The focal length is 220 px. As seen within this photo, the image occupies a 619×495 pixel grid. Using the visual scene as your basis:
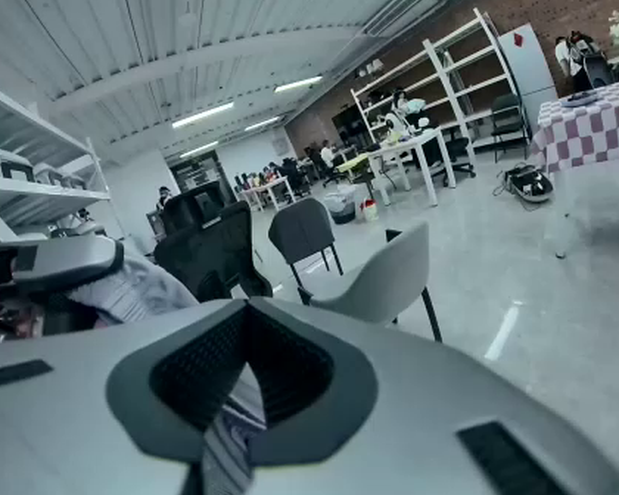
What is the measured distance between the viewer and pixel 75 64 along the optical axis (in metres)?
0.936

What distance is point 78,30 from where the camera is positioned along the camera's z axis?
631 millimetres

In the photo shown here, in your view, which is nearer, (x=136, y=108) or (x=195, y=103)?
(x=136, y=108)

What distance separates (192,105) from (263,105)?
1.767m

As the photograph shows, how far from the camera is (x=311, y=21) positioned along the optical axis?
242.3cm

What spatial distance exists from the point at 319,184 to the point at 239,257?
17.064 feet

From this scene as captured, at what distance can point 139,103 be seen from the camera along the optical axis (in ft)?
7.741

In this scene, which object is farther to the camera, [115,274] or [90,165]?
[90,165]

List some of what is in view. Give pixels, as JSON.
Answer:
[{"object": "clothing", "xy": [233, 433]}]

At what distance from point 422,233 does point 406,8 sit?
14.500ft

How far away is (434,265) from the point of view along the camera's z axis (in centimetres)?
175.7

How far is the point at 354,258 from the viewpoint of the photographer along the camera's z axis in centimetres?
235.4

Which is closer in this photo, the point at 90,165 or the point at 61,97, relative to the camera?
the point at 61,97

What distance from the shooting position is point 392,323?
57.26 inches

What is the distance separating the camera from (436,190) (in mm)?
2917

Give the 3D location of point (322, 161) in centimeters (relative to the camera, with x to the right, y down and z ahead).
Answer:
(38.2, -214.9, 545.9)

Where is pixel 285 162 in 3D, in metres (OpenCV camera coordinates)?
(-0.539, -2.045, 5.164)

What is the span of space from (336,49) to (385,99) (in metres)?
1.528
